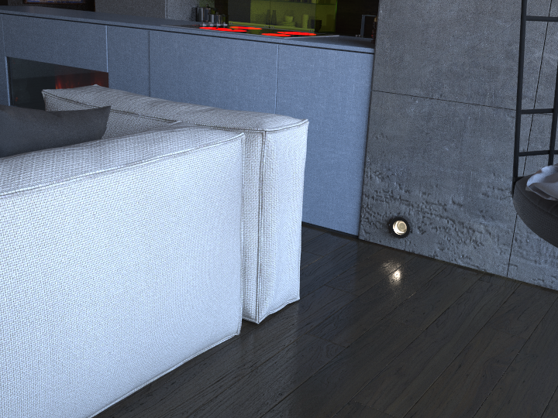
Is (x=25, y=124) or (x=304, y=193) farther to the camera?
(x=304, y=193)

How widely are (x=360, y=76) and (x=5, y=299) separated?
1.90 metres

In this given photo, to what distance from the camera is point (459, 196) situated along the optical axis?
2760 millimetres

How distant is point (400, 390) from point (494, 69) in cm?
131

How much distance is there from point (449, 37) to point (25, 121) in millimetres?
1633

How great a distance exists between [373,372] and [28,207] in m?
1.09

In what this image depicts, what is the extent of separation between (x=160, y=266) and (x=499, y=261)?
154cm

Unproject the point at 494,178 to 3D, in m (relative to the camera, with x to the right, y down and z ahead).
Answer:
(0.84, -0.12, 2.66)

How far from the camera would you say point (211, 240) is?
6.33 feet

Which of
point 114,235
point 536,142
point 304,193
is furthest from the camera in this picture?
point 304,193

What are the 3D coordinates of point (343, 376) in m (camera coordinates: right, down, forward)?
(0.19, 0.49, 1.98)

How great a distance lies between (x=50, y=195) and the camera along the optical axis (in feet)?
4.88

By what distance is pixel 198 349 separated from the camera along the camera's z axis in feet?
6.71

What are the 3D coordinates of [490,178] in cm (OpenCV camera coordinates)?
(83, -12, 267)

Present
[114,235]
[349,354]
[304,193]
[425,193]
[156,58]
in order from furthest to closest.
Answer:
[156,58] > [304,193] > [425,193] > [349,354] > [114,235]

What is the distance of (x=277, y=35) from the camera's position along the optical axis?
328cm

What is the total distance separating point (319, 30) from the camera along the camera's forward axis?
6.04 m

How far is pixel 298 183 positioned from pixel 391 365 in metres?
0.65

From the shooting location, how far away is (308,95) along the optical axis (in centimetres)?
307

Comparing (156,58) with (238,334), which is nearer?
(238,334)

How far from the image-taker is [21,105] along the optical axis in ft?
14.0

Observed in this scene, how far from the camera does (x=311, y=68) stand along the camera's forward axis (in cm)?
303

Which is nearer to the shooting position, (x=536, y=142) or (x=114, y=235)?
(x=114, y=235)
